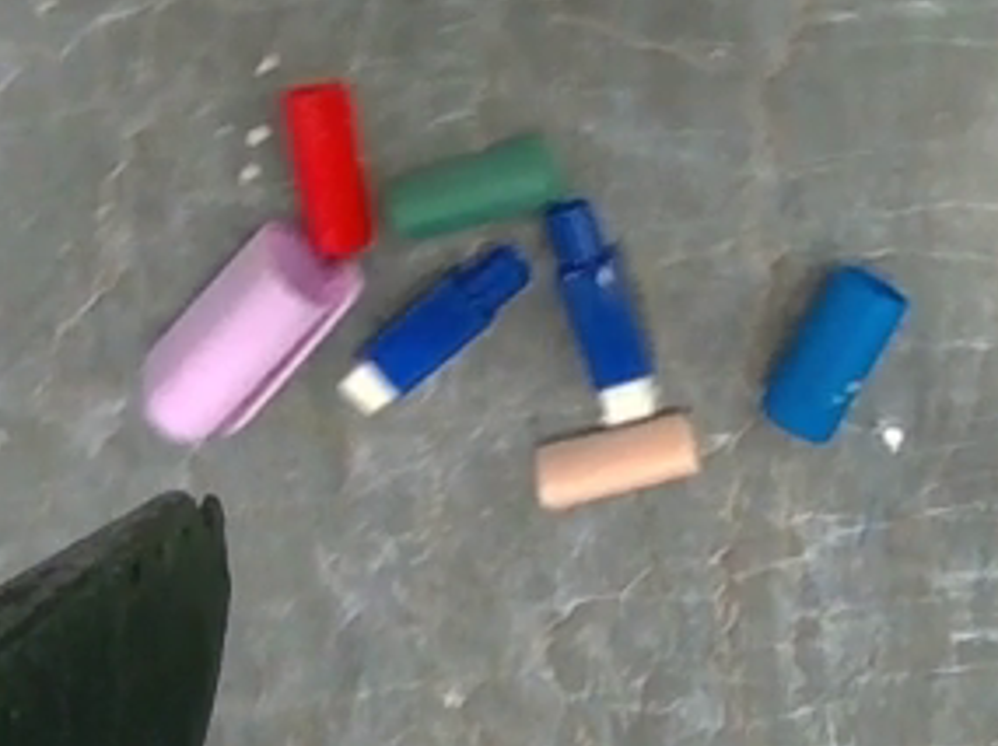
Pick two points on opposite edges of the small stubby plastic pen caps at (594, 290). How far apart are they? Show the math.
True span: about 4.2 cm
Endpoints: (566, 200), (635, 417)
Span in pixels = sqrt((635 - 566)^2 + (417 - 200)^2) = 228 px
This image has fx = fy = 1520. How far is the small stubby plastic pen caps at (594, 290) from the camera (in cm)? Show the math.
Depth = focal length * true span / span in pixels = 1520 * 4.2 / 228 = 28.0 cm
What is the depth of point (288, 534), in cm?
30.6
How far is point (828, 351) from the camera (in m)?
0.274
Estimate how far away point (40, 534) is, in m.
0.309
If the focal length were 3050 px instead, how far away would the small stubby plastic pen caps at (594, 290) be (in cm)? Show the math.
Depth = focal length * true span / span in pixels = 3050 * 4.2 / 228 = 56.2 cm
